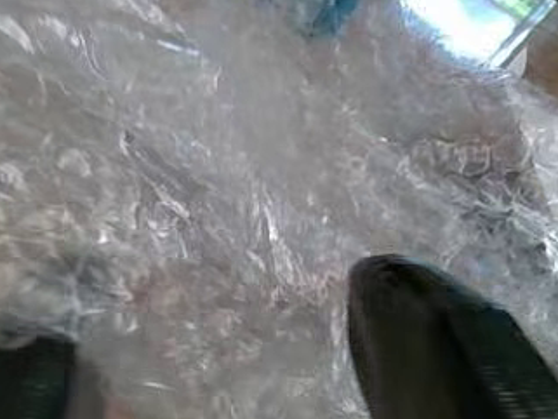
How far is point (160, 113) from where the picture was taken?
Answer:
125 mm
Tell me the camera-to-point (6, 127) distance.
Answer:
101 mm
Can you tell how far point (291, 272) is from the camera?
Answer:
123 mm
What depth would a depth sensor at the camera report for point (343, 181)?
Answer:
149 mm
